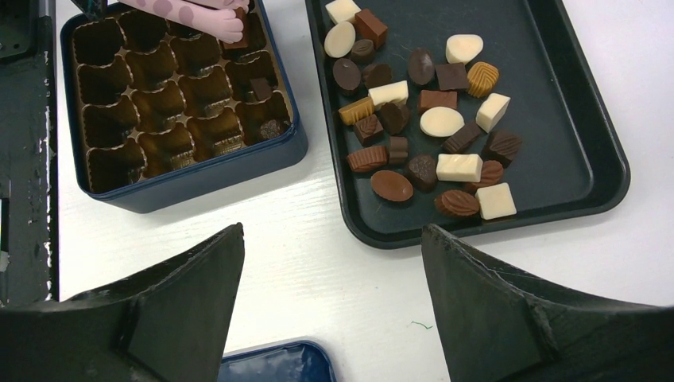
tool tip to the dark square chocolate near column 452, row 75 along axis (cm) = 20.4
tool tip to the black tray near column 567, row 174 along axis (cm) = 12.4
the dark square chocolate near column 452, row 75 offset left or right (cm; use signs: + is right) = 11.1
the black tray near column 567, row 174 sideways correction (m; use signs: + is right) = 0.211
